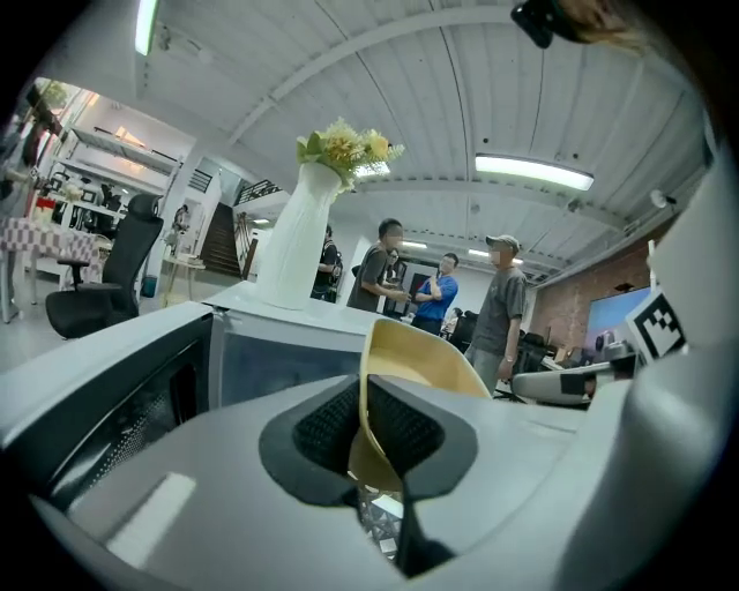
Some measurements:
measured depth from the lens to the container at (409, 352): 0.19 metres
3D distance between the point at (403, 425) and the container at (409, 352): 0.12 metres
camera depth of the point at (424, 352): 0.19 metres
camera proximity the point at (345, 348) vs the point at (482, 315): The point at (345, 348)
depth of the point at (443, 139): 1.49 metres
